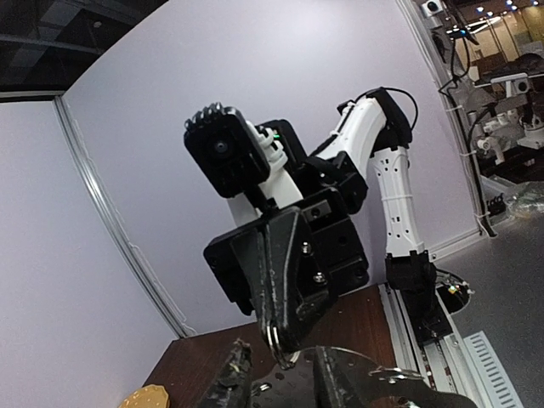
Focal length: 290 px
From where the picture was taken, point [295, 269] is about 5.6 in away.
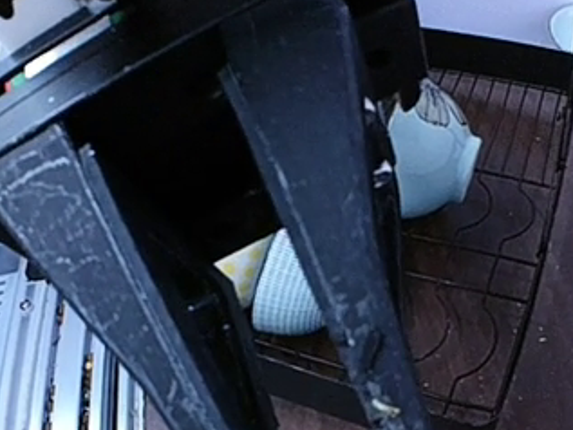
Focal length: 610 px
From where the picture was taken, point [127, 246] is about 3.7 in away.
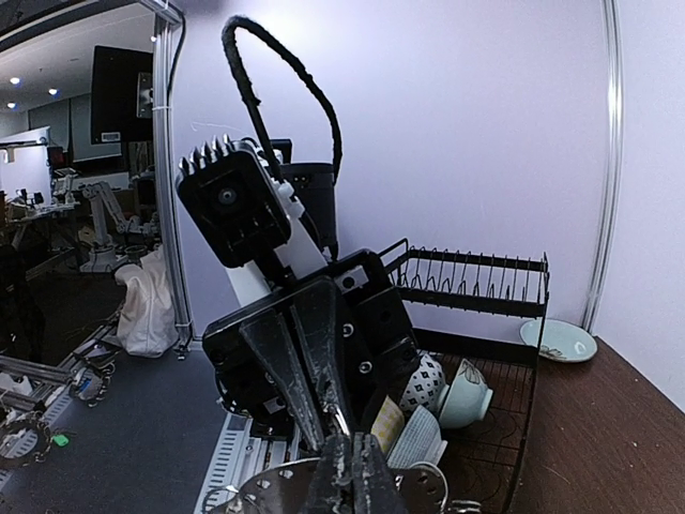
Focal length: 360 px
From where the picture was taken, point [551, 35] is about 24.7 in away.
